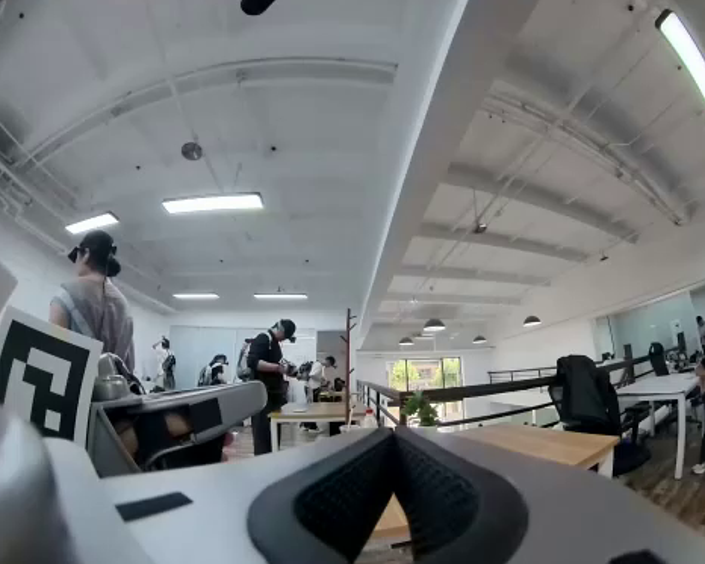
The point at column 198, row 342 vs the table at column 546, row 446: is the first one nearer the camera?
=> no
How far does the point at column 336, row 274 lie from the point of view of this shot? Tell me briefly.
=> I'd say 6.03 metres.
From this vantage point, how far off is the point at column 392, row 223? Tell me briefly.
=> Its depth is about 1.60 metres.
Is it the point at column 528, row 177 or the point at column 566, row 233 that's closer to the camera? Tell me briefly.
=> I'd say the point at column 528, row 177.
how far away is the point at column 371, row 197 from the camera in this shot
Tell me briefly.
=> The point at column 371, row 197 sits about 3.53 metres away.
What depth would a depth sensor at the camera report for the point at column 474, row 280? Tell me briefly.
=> 5.59 metres.
